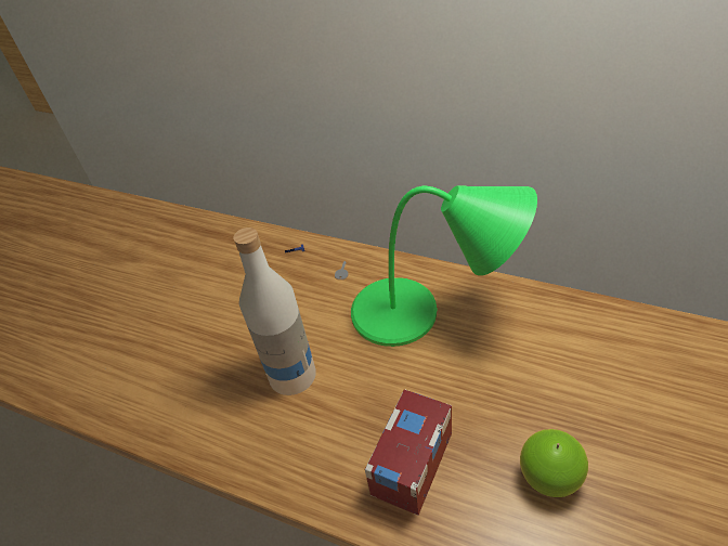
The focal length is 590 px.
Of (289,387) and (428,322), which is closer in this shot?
(289,387)

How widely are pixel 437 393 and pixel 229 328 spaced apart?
0.379 m

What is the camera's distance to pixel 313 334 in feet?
3.282

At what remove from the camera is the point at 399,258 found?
43.48 inches

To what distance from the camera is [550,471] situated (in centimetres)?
72.4

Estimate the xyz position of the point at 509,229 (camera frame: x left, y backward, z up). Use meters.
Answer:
(-0.188, -0.769, 0.057)

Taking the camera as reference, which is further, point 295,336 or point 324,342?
point 324,342

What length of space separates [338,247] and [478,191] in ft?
1.336

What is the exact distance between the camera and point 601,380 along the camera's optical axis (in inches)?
34.68

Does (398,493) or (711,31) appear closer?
(398,493)

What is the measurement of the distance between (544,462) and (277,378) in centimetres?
39.3

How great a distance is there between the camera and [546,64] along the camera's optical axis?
3.629ft

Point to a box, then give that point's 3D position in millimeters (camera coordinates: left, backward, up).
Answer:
(410, 451), at (-58, -752, -226)

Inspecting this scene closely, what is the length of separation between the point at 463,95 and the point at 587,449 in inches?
28.98

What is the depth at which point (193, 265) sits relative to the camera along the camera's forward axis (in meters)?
1.150

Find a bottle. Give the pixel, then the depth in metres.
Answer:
(273, 320), 0.794 metres

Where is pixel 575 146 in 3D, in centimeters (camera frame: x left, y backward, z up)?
(-42.7, -120.1, 25.4)

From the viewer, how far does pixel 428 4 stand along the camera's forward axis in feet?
3.659

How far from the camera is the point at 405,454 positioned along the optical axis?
750mm
